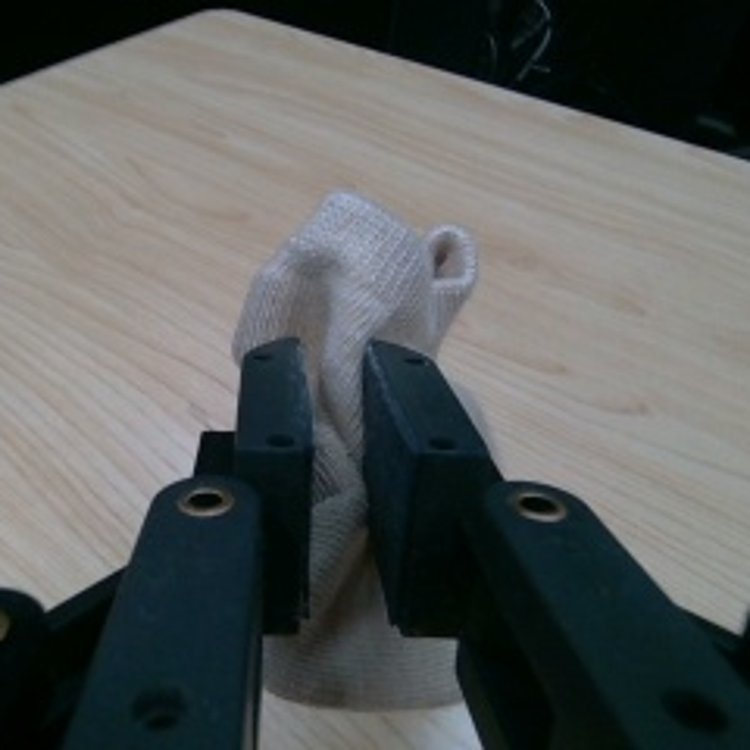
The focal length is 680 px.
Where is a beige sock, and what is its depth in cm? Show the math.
Position in the image: (364, 282)
Opposite edges: (338, 704), (360, 198)
Size in the image = √((360 - 338)² + (704 - 198)²) = 506 px
Actual size ≈ 8.4 cm
Depth = focal length × actual size / size in the image = 680 × 8.4 / 506 = 11.3 cm
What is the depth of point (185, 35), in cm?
54.8
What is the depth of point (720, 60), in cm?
139.8
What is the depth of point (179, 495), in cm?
7.1
